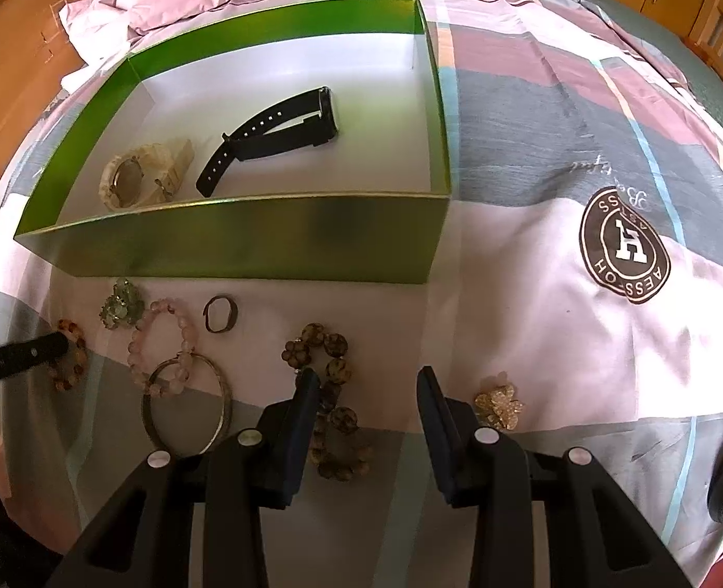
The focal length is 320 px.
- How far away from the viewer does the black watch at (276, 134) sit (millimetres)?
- Roughly 177 millimetres
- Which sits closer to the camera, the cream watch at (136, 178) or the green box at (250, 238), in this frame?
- The green box
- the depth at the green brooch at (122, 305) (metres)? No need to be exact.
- Roughly 0.16 metres
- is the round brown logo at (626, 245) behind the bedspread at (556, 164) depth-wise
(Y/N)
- N
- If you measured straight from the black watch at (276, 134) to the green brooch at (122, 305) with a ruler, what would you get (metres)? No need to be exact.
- Roughly 0.14 metres
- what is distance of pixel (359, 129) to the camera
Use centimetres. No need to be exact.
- Roughly 20 centimetres
